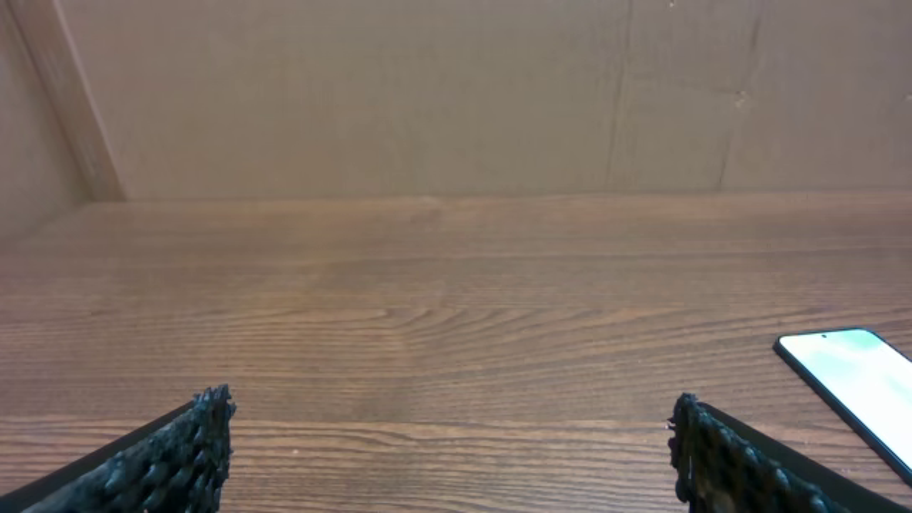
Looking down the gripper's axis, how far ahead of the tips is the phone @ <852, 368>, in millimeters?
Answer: 180 mm.
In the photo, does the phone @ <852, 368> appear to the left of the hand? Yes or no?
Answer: No.
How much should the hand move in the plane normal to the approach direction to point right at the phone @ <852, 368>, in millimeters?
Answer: 273 mm right / 135 mm down.
